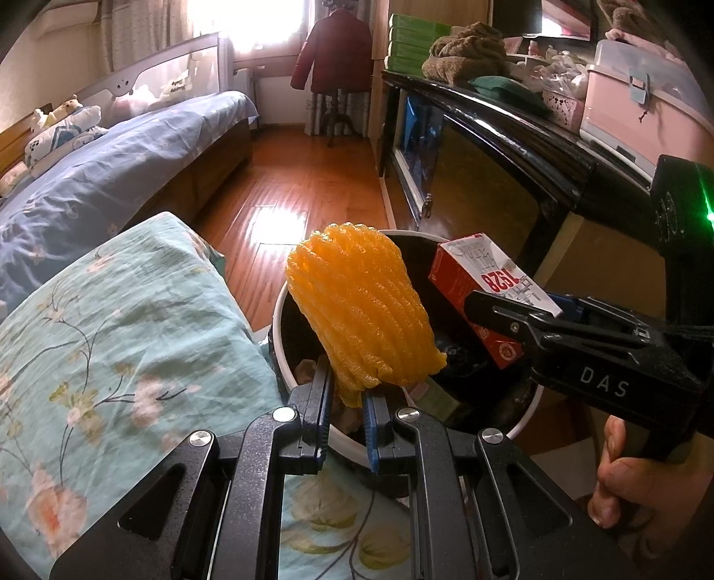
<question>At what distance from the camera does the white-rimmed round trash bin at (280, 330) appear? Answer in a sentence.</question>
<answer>Its depth is about 16.7 cm.</answer>
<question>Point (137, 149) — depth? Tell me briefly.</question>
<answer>Estimated at 58.3 cm.</answer>
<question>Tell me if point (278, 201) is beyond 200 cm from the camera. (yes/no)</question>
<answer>No</answer>
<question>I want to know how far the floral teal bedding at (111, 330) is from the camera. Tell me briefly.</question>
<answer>Around 18.7 cm.</answer>
